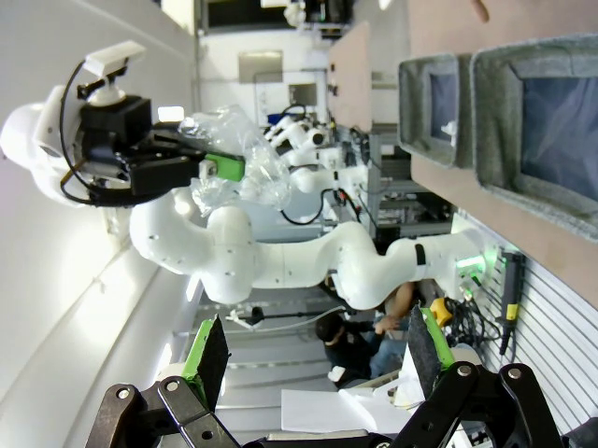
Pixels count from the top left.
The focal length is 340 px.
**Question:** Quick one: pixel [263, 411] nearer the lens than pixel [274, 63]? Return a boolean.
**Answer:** True

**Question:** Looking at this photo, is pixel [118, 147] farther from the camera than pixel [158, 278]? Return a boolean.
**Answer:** False

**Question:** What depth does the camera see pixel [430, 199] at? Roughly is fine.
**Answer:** Roughly 2.2 m.

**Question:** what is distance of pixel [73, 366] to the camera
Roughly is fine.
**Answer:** Roughly 1.6 m.

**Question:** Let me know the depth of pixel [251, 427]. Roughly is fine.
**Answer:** Roughly 3.3 m.

